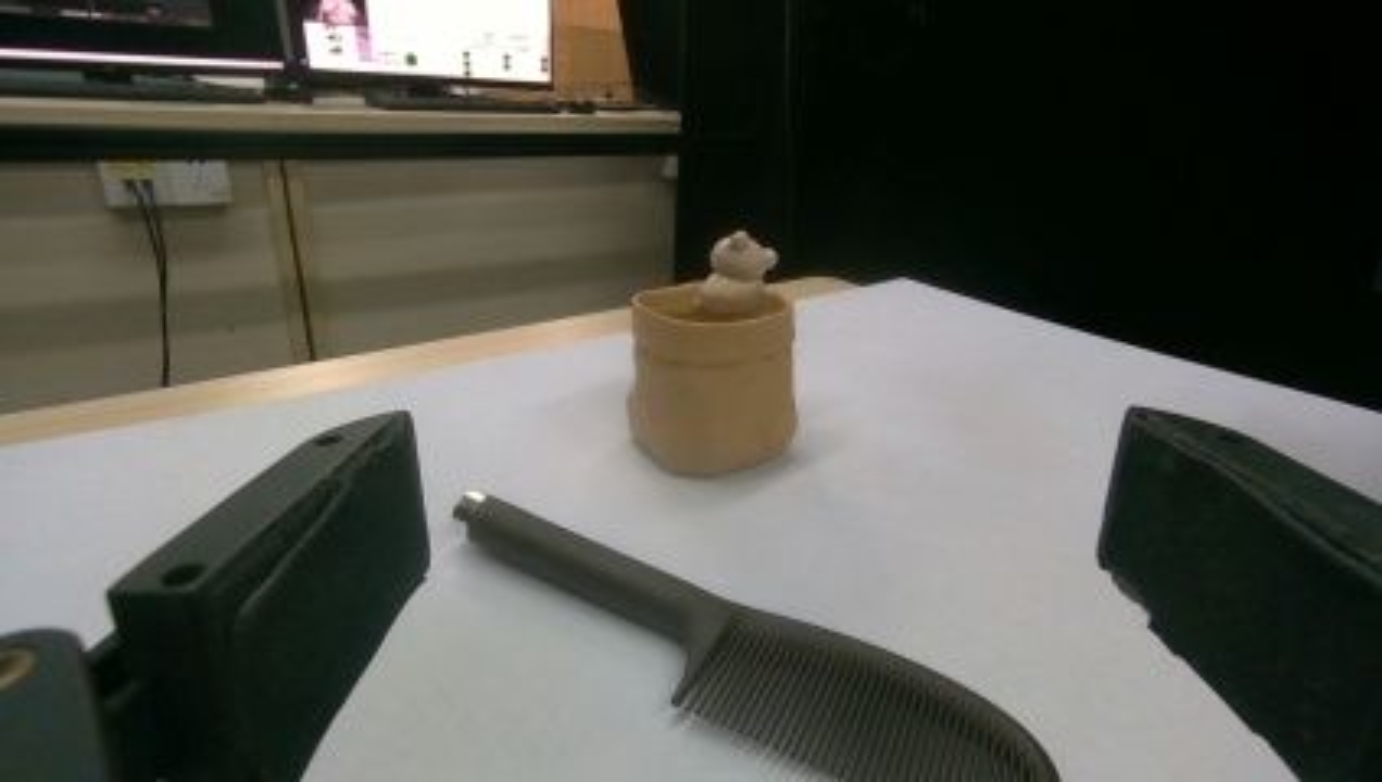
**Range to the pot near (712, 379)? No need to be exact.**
Roughly 0.31 m

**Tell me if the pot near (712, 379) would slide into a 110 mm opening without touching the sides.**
Yep

